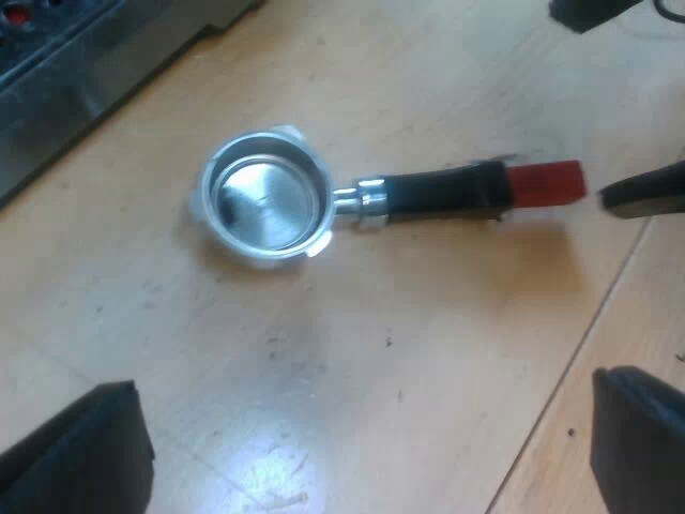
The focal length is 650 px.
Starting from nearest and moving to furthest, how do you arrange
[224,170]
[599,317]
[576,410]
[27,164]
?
[27,164] → [224,170] → [576,410] → [599,317]

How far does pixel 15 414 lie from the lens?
0.850 ft

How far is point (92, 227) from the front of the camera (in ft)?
0.971

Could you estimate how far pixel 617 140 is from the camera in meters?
0.407

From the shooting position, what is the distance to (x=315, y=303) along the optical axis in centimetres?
31.1

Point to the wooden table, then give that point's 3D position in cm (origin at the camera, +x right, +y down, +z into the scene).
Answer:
(450, 353), at (4.9, 4.0, 32.0)

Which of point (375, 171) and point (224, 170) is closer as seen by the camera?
point (224, 170)

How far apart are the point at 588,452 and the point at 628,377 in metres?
0.233

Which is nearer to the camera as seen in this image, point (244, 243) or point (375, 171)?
point (244, 243)

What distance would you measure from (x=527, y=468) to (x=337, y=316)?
0.375 feet

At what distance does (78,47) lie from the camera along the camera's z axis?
0.268 meters

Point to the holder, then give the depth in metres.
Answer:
[262,205], 0.309 metres

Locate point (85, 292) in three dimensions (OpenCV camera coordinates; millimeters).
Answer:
(-116, 8, 284)

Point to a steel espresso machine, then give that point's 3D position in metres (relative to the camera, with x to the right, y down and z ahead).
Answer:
(64, 86), at (-0.117, -0.076, 0.267)

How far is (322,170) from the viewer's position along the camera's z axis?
301 millimetres

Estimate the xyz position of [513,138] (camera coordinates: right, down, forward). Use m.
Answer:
(0.096, -0.080, 0.385)

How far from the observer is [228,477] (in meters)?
0.272

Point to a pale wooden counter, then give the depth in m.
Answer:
[428, 353], 0.317 m

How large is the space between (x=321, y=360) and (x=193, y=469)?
73 millimetres

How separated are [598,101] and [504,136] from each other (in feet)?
0.260

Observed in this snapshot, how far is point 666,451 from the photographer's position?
3.77 inches
